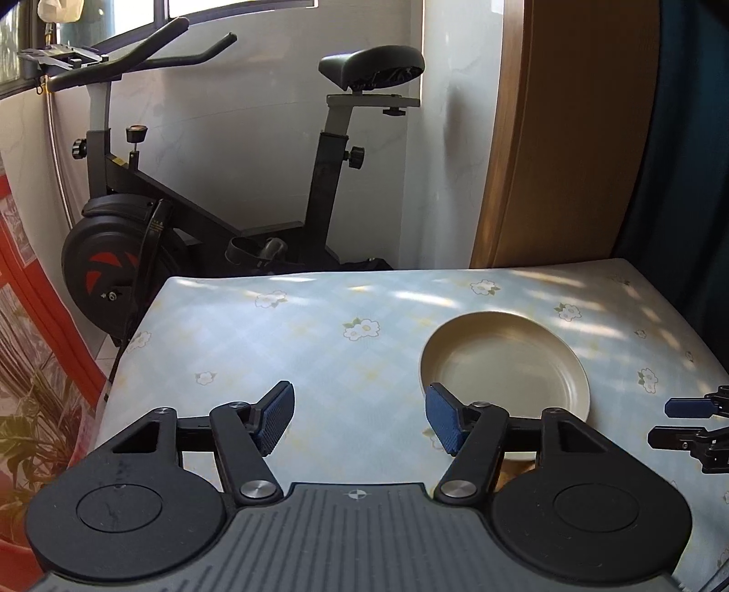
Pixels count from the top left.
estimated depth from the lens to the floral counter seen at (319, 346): 396 millimeters
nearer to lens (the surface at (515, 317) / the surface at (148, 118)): The surface at (515, 317)
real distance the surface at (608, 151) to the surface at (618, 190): 91 millimeters
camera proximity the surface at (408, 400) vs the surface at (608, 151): The surface at (408, 400)
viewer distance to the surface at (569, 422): 82 millimeters
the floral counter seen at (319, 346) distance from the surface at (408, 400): 123 millimeters
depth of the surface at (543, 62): 326 millimeters
